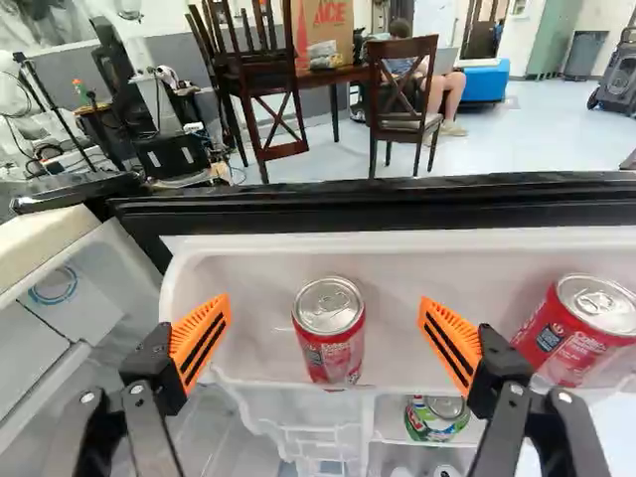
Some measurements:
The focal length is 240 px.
Let me know the length of the red can at (331, 333). (Unit: centimetres) Tell me briefly.
My estimate is 9.2cm.

What's the actual width across the red can at (331, 333), in centimetres? Tell me briefly.
My estimate is 5.0cm.

Estimate the distance between the camera and the green can at (428, 422). (Unit: centimetres) Tell me briefly.
27.6cm, roughly.

